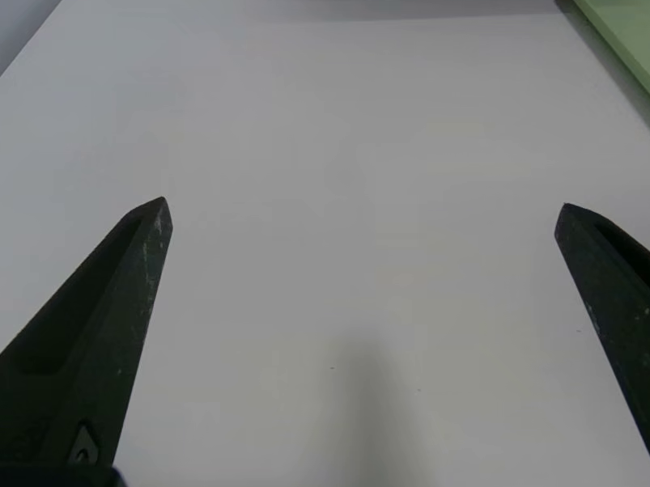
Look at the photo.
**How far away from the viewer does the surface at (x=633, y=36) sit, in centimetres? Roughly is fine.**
Around 36 cm.

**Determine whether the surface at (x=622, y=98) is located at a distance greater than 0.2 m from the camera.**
yep

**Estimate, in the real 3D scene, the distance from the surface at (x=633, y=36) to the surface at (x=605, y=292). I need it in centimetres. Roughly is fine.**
It's about 34 cm.

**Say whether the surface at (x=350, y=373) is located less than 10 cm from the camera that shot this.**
nope

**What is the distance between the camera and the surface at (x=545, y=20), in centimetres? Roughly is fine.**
It's roughly 39 cm from the lens.

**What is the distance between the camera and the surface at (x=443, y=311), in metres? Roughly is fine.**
0.22 m.

